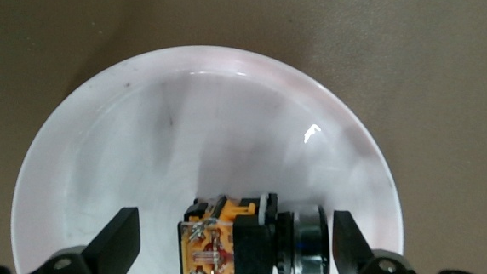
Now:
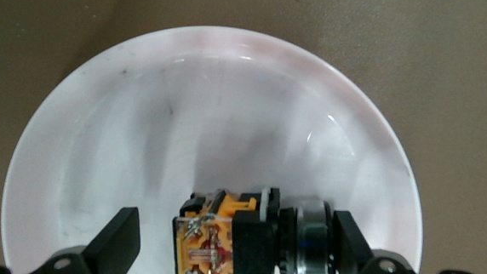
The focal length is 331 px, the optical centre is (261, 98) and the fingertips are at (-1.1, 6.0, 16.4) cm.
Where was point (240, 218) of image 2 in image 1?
[240, 222]
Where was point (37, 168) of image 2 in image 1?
[45, 174]
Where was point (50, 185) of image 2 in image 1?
[57, 190]
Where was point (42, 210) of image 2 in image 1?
[49, 213]
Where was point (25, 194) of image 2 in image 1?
[33, 198]
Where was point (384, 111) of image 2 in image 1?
[370, 126]
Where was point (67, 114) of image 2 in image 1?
[74, 124]
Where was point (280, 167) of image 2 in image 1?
[276, 175]
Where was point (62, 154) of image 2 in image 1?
[68, 161]
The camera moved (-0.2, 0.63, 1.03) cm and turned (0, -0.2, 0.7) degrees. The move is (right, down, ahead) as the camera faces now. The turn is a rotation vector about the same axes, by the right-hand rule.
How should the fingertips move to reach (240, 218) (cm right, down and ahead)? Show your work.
Match in image 1: (240, 222)
Lens distortion: small
Corrected for the turn = (240, 222) rotated by (0, 0.2, -0.7) degrees = (243, 222)
Shift in y = 222 − 218 = 4 px, too small to triangulate
Depth by eye ≈ 12.6 cm
Right of the camera = (x − centre x) × depth ÷ focal length = (240 − 261) × 12.6 ÷ 331 = -0.8 cm
Down from the camera = (y − centre y) × depth ÷ focal length = (218 − 98) × 12.6 ÷ 331 = 4.6 cm
Offset = (right, down, depth) − fingertips = (-0.8, 4.6, 12.6) − (-1.1, 6.0, 16.4) = (0.3, -1.4, -3.8) cm
Between the fingers? maybe
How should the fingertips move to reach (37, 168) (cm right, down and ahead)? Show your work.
Match in image 1: (45, 174)
Lens distortion: small
Corrected for the turn = (45, 174) rotated by (0, 0.2, -0.7) degrees = (48, 176)
Shift in x = 48 − 37 = 11 px
Pixels from centre = 48 − 261 = -213 px
Depth = (focal length × move right − pixels from centre × move ahead) ÷ shift = (331 × (-0.2) − (-213) × 1.03) ÷ 11 = (-66.2 − (-219.39)) ÷ 11 = 153.19 ÷ 11 = 13.9 cm
Right of the camera = (x − centre x) × depth ÷ focal length = (37 − 261) × 13.9 ÷ 331 = -9.4 cm
Down from the camera = (y − centre y) × depth ÷ focal length = (168 − 98) × 13.9 ÷ 331 = 2.9 cm
Offset = (right, down, depth) − fingertips = (-9.4, 2.9, 13.9) − (-1.1, 6.0, 16.4) = (-8.3, -3.1, -2.5) cm
Between the fingers? no
